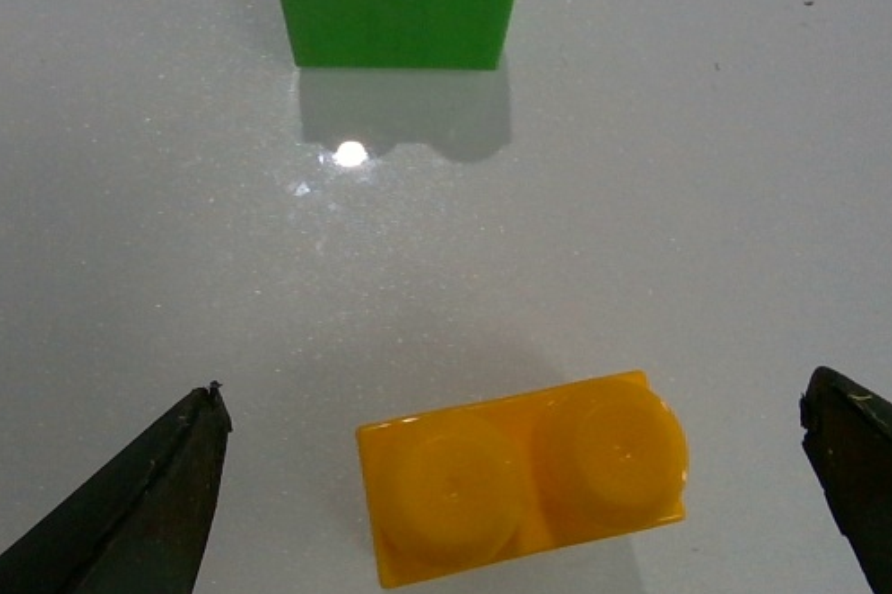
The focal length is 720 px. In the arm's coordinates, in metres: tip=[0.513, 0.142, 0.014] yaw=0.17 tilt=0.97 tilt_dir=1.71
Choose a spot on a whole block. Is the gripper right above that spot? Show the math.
Whole block: at (524, 476)
Going straight down, the gripper lands at: (465, 419)
Error right in the picture ≈ 0.011 m
Error up in the picture ≈ -0.010 m
Picture right, in the arm's axes = (cos(yaw), sin(yaw)) = (cos(0.17), sin(0.17)) = (0.986, 0.169)
Picture up, in the arm's axes = (-sin(yaw), cos(yaw)) = (-0.169, 0.986)
Move = error right × picture right + error up × picture up = 0.011 × (0.986, 0.169) + (-0.010) × (-0.169, 0.986) = (0.013, -0.008) m
Goal = tip + move = (0.513, 0.142) + (0.013, -0.008) = (0.526, 0.134) m
Distance to move = √(0.013² + (-0.008)²) = 0.015 m
Lined up (within 0.02 m)? 0.015 < 0.02, so yes
